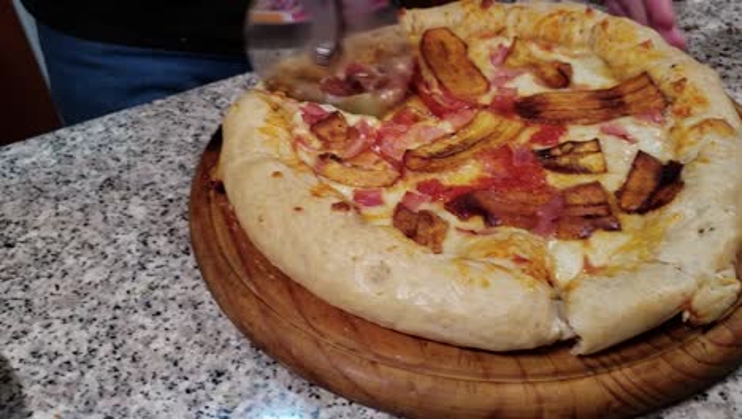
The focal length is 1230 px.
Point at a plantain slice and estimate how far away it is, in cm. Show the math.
Location: (593, 103)
Opposite edges: (516, 111), (663, 96)
Size in pixels = sqrt((663 - 516)^2 + (111 - 96)^2) = 148 px
Physical size ≈ 9.0 cm
Distance = focal length * physical size / size in pixels = 1230 * 9.0 / 148 = 74.8 cm
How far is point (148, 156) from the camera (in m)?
0.790
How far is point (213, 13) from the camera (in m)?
0.868
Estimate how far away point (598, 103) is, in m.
0.745
